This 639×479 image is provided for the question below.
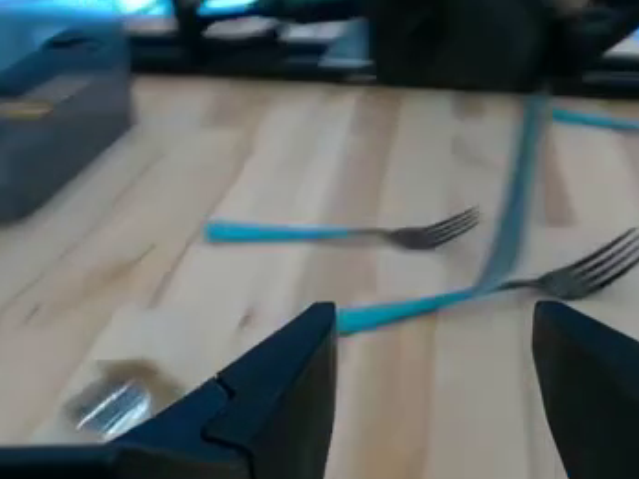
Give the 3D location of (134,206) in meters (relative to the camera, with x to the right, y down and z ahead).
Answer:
(-0.125, -0.023, 0.422)

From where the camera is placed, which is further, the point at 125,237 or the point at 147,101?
the point at 147,101

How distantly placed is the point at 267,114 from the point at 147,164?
0.387 ft

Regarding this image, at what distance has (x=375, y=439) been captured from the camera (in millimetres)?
262

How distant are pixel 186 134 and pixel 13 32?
19.5cm

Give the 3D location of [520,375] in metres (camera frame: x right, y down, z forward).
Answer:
(0.098, 0.066, 0.283)

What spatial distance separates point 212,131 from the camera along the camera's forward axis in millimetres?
507

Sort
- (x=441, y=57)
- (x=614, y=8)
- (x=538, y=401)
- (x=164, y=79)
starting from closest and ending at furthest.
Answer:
(x=441, y=57) → (x=614, y=8) → (x=538, y=401) → (x=164, y=79)

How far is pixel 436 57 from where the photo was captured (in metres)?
0.162

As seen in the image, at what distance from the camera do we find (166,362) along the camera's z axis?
307mm

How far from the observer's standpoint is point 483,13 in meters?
0.142

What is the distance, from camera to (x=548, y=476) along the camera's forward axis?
0.790ft

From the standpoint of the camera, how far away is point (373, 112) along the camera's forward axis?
0.522 metres

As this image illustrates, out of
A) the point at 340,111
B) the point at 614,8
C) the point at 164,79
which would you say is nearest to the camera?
the point at 614,8

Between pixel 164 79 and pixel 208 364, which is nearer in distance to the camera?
pixel 208 364

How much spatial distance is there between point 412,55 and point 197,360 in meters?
0.197

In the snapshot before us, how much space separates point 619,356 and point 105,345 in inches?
11.28

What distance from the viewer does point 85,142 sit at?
461 mm

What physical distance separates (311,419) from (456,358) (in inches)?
8.88

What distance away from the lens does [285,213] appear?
1.329 ft

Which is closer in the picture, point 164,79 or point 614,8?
point 614,8

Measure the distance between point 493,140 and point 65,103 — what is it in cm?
32.2

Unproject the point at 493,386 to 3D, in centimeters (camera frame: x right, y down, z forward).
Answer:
(8.3, 7.0, 27.9)
